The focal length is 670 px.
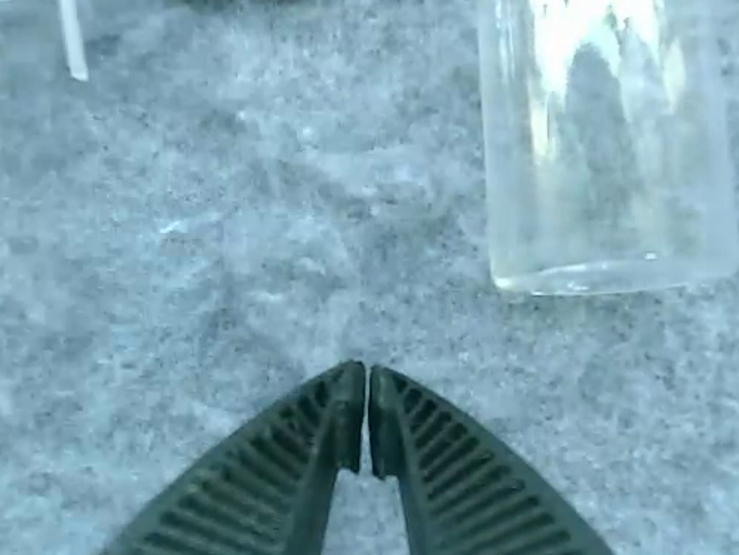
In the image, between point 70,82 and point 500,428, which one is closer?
point 500,428

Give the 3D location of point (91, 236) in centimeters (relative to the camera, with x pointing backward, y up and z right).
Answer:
(-15.0, 0.9, -6.0)

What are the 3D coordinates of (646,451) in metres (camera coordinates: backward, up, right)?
(-0.131, -0.035, 0.055)

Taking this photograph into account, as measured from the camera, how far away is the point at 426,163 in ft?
0.466

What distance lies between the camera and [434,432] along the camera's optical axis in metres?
0.108

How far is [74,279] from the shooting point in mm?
149

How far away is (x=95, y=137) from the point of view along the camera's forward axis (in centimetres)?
15.3

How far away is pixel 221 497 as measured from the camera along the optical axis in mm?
94

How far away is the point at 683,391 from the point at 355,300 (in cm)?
6.9

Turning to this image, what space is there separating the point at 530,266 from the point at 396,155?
0.122 ft

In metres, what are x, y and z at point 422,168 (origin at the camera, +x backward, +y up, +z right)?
(-0.142, 0.023, 0.011)

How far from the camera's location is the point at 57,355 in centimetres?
14.8

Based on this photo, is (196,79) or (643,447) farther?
(196,79)

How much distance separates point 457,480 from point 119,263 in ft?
0.296

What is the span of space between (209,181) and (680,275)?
101 mm

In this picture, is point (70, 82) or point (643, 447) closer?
point (643, 447)

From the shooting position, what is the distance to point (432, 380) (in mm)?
137

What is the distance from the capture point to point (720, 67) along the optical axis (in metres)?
0.137

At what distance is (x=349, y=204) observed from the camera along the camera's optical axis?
0.143 metres

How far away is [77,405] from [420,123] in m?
0.094

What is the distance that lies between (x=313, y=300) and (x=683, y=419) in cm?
7.8
